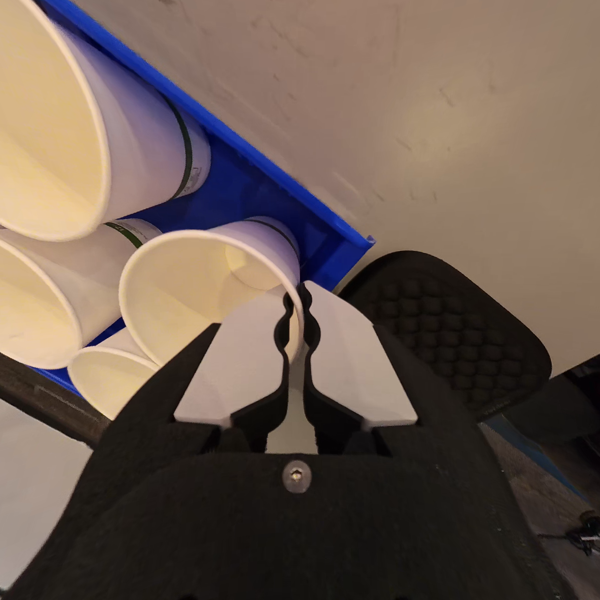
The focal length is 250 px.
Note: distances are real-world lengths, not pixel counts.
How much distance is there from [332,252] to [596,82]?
0.170m

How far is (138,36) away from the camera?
16.8 centimetres

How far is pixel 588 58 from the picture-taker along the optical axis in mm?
136

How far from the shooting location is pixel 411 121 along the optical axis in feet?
0.532

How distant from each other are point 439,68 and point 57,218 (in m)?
0.220

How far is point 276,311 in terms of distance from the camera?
103 millimetres

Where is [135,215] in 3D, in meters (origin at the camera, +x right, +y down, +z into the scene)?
(-0.145, -0.074, 0.222)

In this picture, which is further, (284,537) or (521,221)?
(521,221)

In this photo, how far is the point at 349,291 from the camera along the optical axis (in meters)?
0.210

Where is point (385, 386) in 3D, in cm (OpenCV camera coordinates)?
(2.5, 2.5, 7.3)

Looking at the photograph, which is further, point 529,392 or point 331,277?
point 529,392

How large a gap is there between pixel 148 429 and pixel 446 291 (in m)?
0.197

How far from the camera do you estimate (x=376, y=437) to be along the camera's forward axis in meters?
0.061

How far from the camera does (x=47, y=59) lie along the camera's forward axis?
8.7 centimetres

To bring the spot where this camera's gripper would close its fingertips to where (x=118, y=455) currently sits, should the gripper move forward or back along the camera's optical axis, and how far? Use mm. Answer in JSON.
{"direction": "back", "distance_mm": 89}

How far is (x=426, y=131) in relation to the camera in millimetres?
163

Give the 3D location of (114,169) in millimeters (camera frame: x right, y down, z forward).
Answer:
(-74, -52, 100)

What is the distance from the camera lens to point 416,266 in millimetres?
187

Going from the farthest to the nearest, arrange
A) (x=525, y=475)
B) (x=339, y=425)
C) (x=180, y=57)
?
(x=525, y=475) → (x=180, y=57) → (x=339, y=425)

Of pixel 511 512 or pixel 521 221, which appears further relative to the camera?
pixel 521 221

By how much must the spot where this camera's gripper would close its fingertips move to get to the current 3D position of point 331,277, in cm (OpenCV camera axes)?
(2.2, -0.7, 2.2)

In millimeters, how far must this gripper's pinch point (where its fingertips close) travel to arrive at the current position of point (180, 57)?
176

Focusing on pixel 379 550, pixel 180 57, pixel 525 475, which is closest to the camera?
pixel 379 550

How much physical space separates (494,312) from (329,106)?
0.622ft

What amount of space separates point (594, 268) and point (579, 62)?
129mm

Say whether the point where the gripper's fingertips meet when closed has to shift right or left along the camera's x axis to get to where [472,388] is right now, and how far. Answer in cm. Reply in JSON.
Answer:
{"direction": "right", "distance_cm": 15.2}

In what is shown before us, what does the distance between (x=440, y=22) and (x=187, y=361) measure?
0.217m
